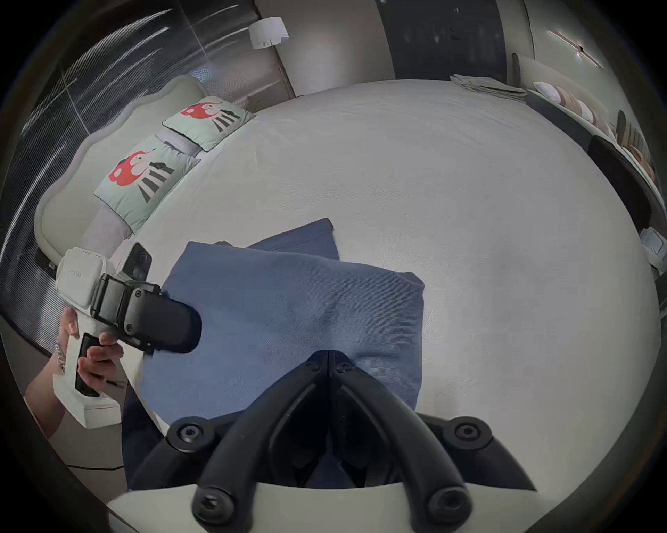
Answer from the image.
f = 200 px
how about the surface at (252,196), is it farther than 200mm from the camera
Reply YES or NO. YES
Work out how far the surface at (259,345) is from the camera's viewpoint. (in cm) 14.3cm
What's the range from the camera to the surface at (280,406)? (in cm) 5.9cm
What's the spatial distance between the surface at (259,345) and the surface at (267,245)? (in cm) 10.8cm
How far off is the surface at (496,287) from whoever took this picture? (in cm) 11.9cm
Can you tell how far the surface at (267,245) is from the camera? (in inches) 8.2in
